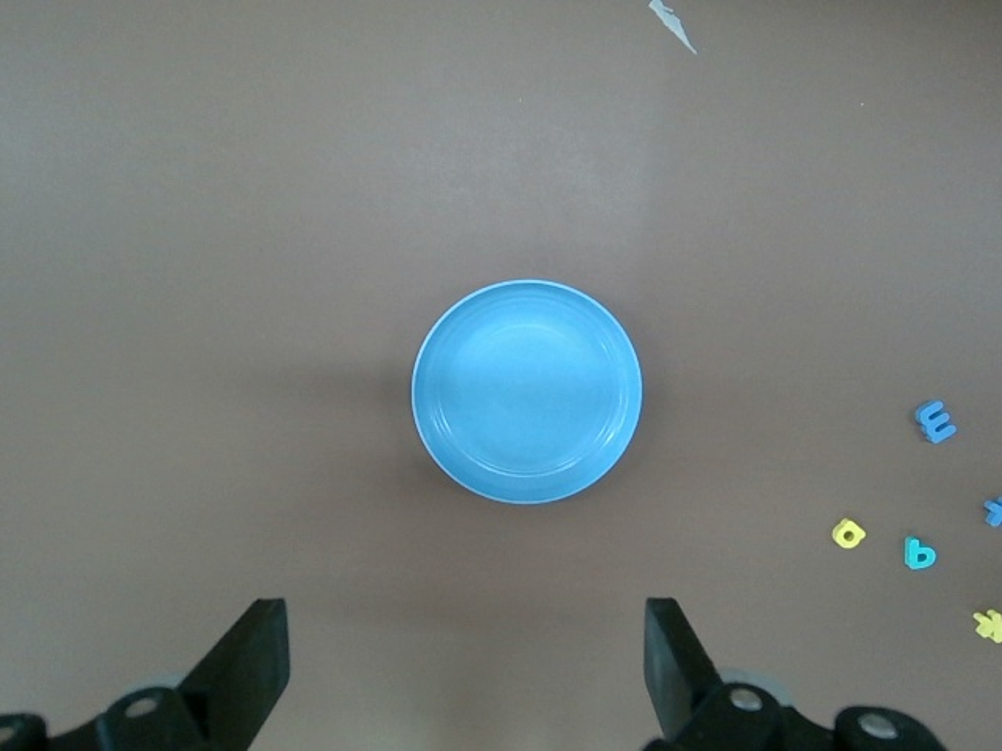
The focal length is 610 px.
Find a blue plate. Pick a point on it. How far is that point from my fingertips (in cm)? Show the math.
Where the fingertips would meet: at (467, 611), depth ≈ 16.4 cm
Blue plate: at (526, 390), depth ≈ 53.8 cm
Ahead = object depth - fingertip depth = 53.8 - 16.4 = 37.4 cm
Right of the fingertips ≈ 2.9 cm
Down from the fingertips ≈ -5.5 cm
Total distance = √(ahead² + right² + down²) = √(37.4² + 2.9² + (-5.5)²) = 37.9 cm
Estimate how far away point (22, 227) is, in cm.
51.2
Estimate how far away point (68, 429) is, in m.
0.55
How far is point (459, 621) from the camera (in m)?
0.59
